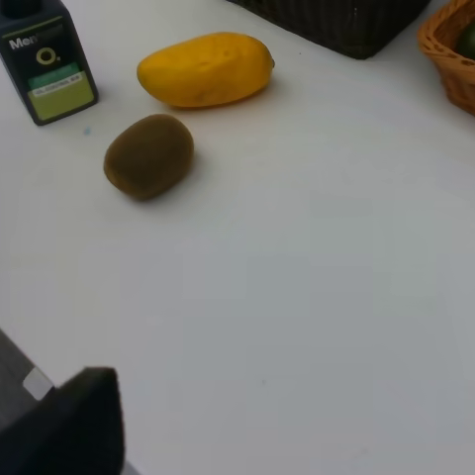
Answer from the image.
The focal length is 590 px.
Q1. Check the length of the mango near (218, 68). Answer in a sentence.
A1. The estimate for the length of the mango near (218, 68) is 11.4 centimeters.

